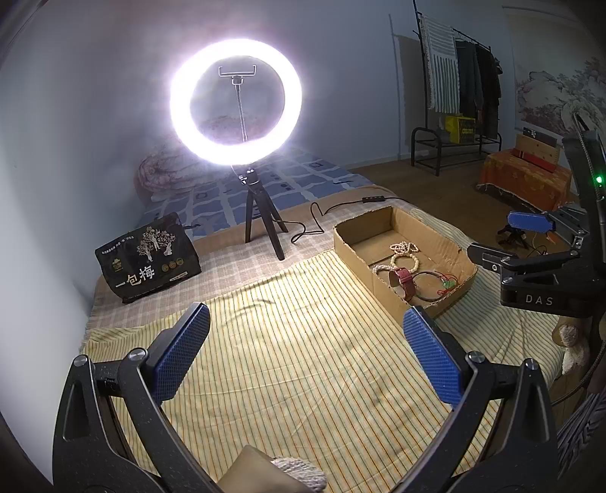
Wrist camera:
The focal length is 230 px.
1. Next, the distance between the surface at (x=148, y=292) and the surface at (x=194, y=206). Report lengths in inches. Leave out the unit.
20.1
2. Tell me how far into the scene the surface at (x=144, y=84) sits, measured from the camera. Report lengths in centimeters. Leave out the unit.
97.3
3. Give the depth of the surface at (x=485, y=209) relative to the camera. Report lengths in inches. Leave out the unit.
46.3
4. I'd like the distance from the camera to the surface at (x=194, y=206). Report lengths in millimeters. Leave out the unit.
885
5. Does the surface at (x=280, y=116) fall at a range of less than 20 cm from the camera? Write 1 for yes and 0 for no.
0
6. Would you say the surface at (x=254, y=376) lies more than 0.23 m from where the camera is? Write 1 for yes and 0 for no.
1
